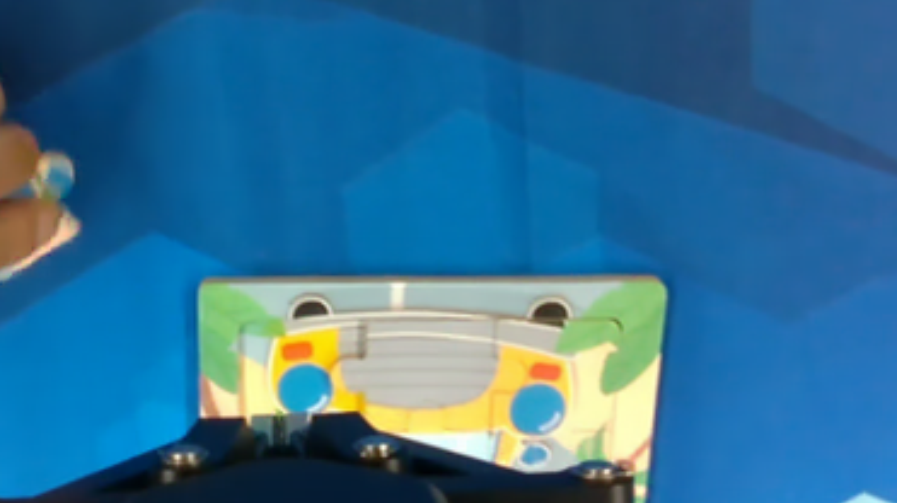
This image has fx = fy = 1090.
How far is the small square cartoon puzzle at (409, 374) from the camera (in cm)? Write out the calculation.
Physical span ~ 14.9 cm
Endpoints: (202, 353), (657, 400)
Span in the image = sqrt((657 - 202)**2 + (400 - 353)**2) = 457 px
Depth = focal length * physical span / span in the image = 1090 * 14.9 / 457 = 35.5 cm
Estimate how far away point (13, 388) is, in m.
0.354
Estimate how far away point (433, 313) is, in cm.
34.7
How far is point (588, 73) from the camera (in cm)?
32.7
